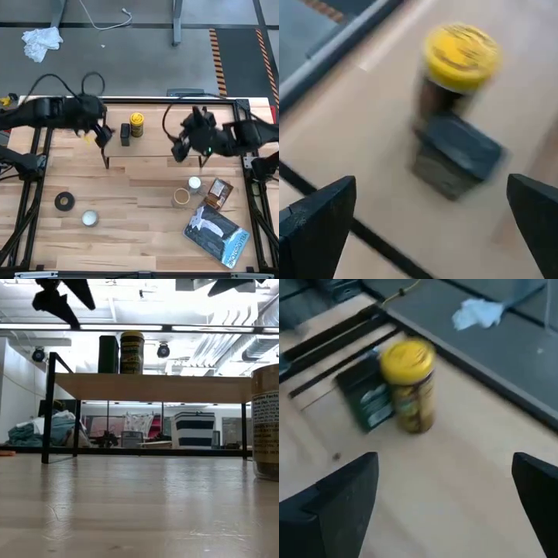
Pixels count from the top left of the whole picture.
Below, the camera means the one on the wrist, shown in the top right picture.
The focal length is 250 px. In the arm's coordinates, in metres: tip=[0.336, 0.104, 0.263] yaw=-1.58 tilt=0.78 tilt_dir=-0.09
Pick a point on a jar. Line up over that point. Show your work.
Jar: at (460, 57)
Going straight down, the gripper lands at: (400, 233)
Gap right in the image: about 0.024 m
Gap up in the image: about 0.083 m
Image right, in the arm's axes = (cos(yaw), sin(yaw)) = (cos(-1.58), sin(-1.58)) = (-0.009, -1.000)
Image up, in the arm's axes = (-sin(yaw), cos(yaw)) = (1.000, -0.009)
Move = gap right * image right + gap up * image up = 0.024 * (-0.009, -1.000) + 0.083 * (1.000, -0.009) = (0.083, -0.025) m
Goal = tip + move = (0.336, 0.104) + (0.083, -0.025) = (0.419, 0.079) m
Distance to move = sqrt(0.083^2 + (-0.025)^2) = 0.087 m
Lined up before the move (within 0.02 m)? 0.087 >= 0.02, so no
